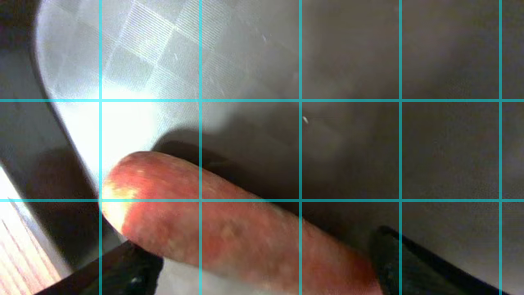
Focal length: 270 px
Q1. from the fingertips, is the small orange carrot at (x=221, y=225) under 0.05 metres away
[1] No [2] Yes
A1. [2]

